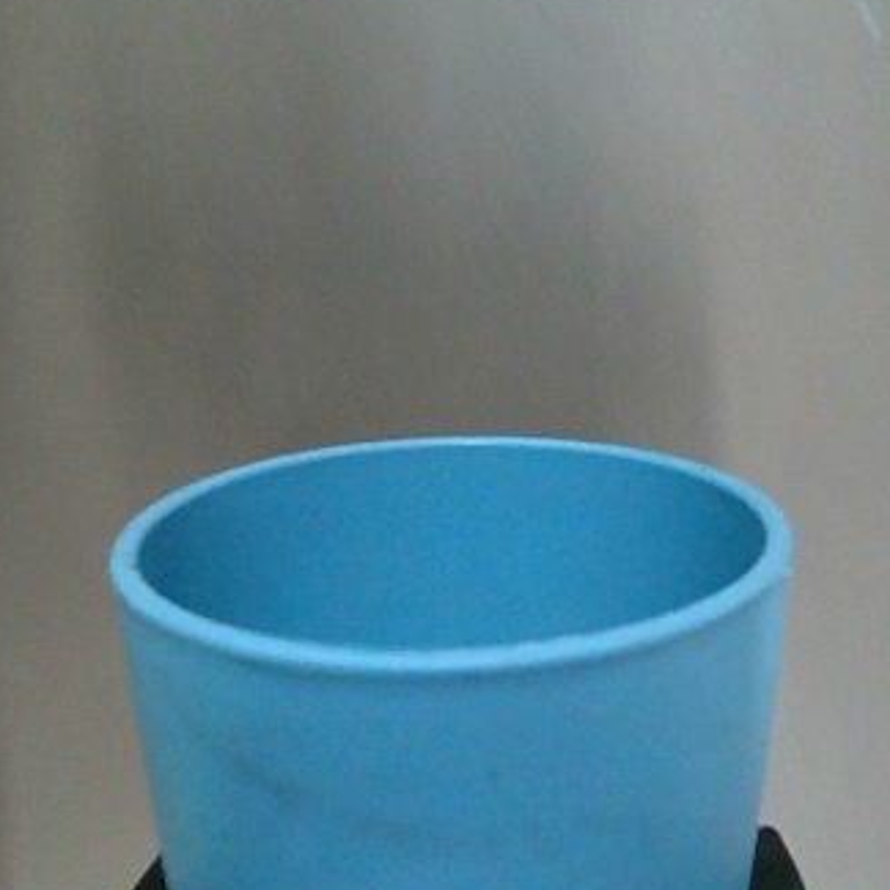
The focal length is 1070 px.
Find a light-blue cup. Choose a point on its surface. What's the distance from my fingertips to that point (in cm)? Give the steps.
Where the fingertips would meet: pixel (478, 877), depth ≈ 16.4 cm
Light-blue cup: pixel (451, 679), depth ≈ 10.0 cm
Ahead = object depth - fingertip depth = 10.0 - 16.4 = -6.4 cm
Right of the fingertips ≈ 0.2 cm
Down from the fingertips ≈ -4.2 cm
Total distance = √(ahead² + right² + down²) = √((-6.4)² + 0.2² + (-4.2)²) = 7.7 cm
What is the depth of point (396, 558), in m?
0.17
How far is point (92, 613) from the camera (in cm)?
24.6
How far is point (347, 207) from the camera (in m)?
0.25
